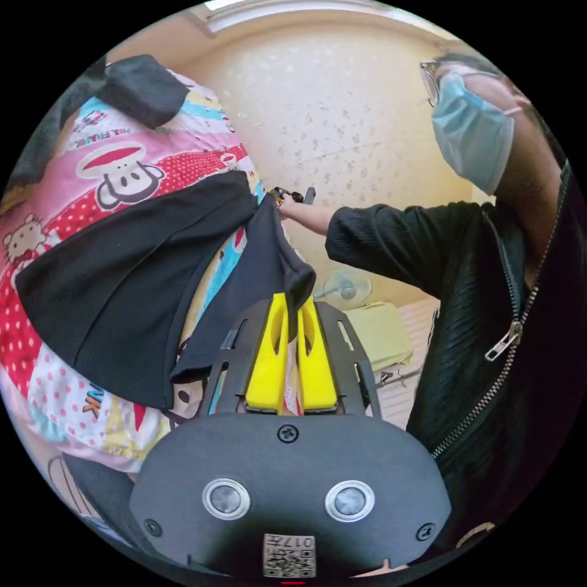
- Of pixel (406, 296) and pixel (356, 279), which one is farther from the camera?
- pixel (406, 296)
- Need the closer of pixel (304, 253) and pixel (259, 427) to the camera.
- pixel (259, 427)
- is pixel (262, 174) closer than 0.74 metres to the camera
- no
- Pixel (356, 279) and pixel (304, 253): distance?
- 0.63 metres
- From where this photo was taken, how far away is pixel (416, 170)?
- 1.15 metres
